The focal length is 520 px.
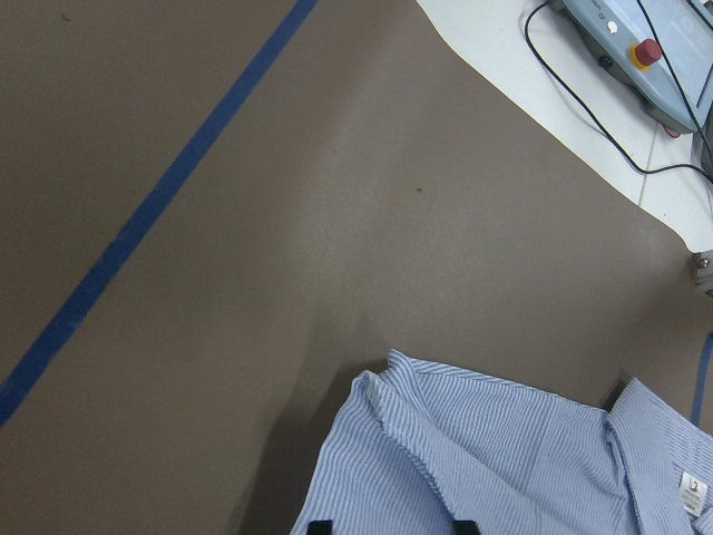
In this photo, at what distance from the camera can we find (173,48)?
276 millimetres

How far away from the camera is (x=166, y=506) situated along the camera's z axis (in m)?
0.223

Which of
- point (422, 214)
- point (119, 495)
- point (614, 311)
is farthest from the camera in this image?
point (614, 311)

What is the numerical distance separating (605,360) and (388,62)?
25.3 centimetres

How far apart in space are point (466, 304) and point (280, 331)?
0.122 m

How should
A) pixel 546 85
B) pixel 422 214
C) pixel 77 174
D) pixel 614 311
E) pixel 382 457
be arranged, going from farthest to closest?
1. pixel 546 85
2. pixel 614 311
3. pixel 422 214
4. pixel 382 457
5. pixel 77 174

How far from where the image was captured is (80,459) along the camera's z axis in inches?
8.40

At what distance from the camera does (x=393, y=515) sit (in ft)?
0.875

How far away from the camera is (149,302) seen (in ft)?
0.787

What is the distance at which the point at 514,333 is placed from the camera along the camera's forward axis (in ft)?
1.090

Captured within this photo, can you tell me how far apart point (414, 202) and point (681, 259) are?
259mm

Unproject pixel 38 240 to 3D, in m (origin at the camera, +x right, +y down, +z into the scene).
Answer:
(-0.139, -0.013, 0.226)

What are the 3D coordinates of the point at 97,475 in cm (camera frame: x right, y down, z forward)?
(-10.8, 8.5, 21.4)

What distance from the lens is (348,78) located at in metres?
0.323

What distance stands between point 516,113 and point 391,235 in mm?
157

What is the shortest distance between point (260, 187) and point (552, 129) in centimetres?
40.5

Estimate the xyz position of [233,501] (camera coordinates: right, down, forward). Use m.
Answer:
(-0.056, 0.105, 0.235)

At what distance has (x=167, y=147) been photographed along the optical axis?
0.262 meters

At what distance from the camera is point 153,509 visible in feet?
0.723

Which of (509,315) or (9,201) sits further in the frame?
(509,315)

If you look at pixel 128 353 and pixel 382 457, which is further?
pixel 382 457

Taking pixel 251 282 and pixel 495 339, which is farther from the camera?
pixel 495 339

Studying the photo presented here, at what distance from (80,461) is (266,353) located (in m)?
0.091
